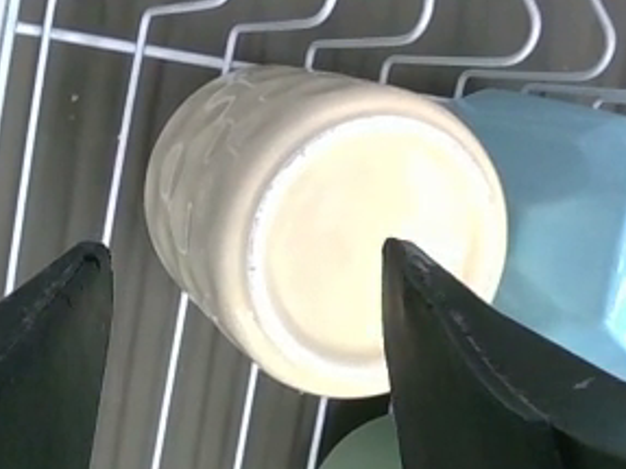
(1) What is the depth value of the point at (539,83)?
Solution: Approximately 34.8 centimeters.
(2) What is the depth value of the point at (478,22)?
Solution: Approximately 33.8 centimeters.
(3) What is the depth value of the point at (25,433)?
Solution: Approximately 9.6 centimeters.
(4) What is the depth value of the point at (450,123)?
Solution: Approximately 22.2 centimeters.
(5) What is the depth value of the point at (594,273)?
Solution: Approximately 22.6 centimeters.
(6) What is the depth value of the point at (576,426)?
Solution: Approximately 7.5 centimeters.
